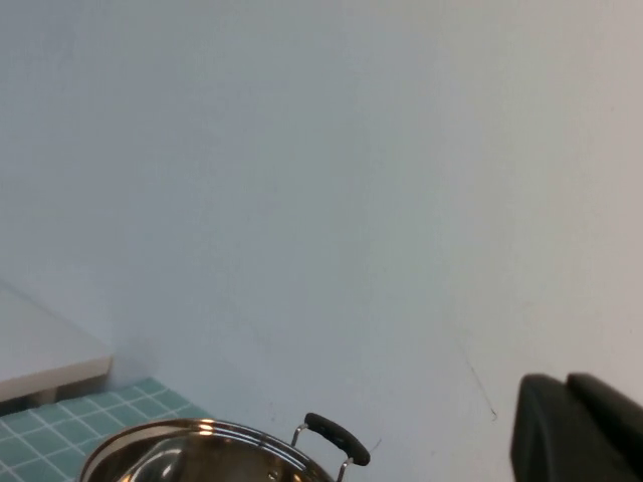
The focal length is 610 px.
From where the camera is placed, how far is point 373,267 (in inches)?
28.22

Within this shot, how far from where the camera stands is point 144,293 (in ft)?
2.973

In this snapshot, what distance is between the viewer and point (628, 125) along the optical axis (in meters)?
0.554

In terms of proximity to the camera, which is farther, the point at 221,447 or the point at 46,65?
the point at 46,65

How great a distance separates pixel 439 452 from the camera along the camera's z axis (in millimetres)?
710

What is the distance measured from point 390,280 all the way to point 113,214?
1.477ft

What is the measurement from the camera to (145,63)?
836 millimetres

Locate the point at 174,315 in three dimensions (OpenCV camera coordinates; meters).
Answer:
(-0.210, 0.089, 0.884)

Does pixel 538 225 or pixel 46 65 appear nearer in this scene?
pixel 538 225

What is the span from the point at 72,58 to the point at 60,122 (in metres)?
0.098

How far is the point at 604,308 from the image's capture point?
0.589 m

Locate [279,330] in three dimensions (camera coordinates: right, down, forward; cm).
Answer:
(-5.2, 10.1, 80.0)

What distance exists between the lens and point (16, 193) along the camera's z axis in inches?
39.60

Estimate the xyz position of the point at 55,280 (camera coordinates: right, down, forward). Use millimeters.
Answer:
(-426, 43, 992)

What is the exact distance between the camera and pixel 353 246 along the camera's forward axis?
72.6cm

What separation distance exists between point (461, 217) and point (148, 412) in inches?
17.58

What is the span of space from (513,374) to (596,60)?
1.049 feet

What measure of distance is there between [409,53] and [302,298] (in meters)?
0.320

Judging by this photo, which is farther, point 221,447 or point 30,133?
point 30,133

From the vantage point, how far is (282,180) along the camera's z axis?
2.494ft

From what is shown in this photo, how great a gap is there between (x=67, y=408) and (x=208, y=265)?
0.815 ft
